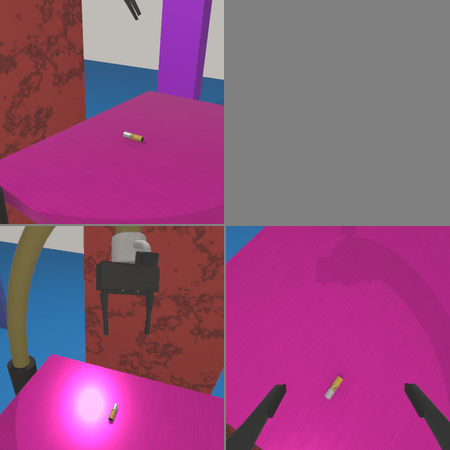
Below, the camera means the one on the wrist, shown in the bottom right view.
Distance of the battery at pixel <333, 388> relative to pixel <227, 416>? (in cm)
~21.4 centimetres
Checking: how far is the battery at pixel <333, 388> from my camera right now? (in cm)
~39.2 centimetres
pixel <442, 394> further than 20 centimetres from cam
Yep
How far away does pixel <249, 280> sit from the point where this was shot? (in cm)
~44.7 centimetres
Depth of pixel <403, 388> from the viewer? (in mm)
~421 millimetres
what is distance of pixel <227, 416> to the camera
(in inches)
~14.7 inches
